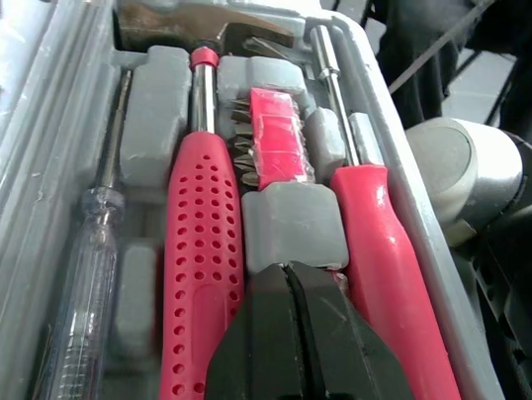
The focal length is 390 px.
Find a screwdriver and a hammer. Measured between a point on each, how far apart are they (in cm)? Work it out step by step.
Screwdriver: at (390, 294), depth ≈ 9.9 cm
Hammer: at (185, 27), depth ≈ 15.8 cm
Offset across the image ≈ 11.8 cm
Depth offset = 15.8 - 9.9 = 5.9 cm
Total distance = √(offset across the image² + depth offset²) = √(11.8² + 5.9²) = 13.2 cm
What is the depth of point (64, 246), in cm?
9.7
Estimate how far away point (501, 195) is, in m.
0.242
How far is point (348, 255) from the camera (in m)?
0.110
